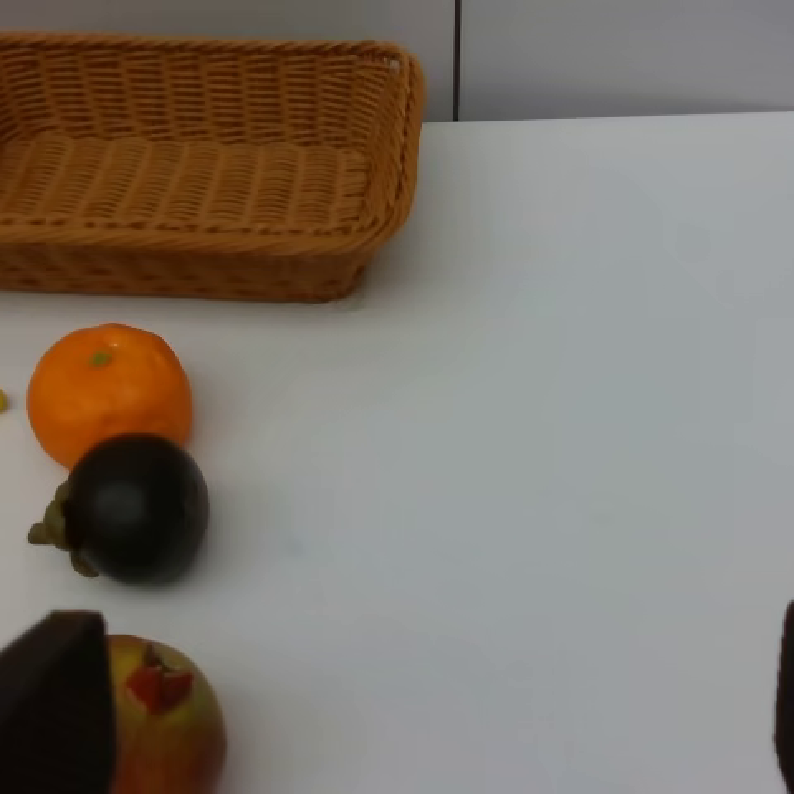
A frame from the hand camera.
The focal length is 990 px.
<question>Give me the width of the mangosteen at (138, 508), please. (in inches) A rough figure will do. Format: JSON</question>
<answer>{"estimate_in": 2}</answer>
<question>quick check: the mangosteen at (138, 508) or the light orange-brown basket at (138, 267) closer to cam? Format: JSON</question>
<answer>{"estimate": "mangosteen"}</answer>
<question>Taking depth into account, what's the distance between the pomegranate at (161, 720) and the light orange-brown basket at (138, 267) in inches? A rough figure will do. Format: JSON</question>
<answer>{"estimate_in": 11}</answer>
